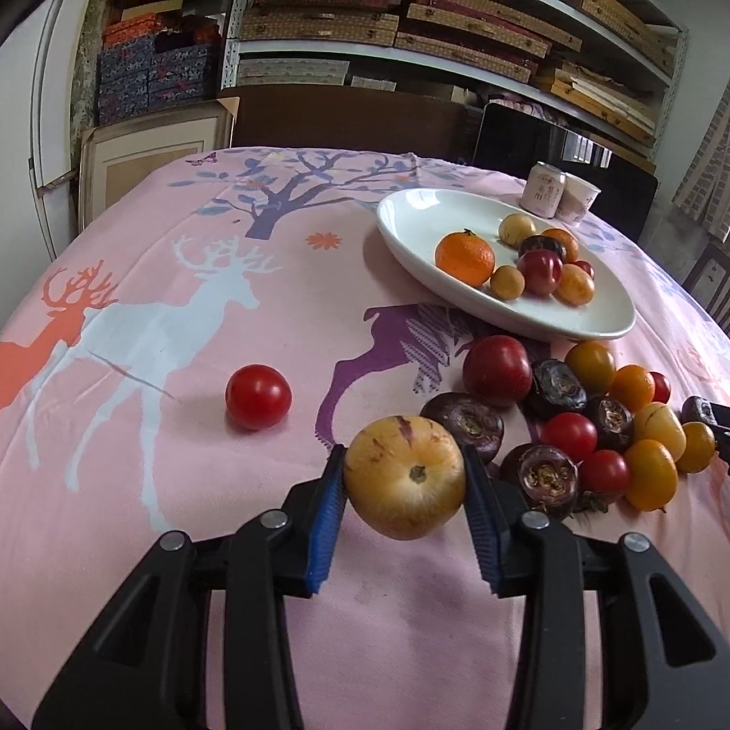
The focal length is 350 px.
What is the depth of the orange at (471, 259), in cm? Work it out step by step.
Real span ≈ 4.5 cm
Edges: (440, 240), (492, 272)
Span in the image = √((492 - 440)² + (272 - 240)²) = 61 px
Depth = focal length · real span / span in the image = 350 · 4.5 / 61 = 25.8 cm
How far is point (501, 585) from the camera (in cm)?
6.1
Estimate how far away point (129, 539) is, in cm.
9.2
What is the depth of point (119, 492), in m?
0.103
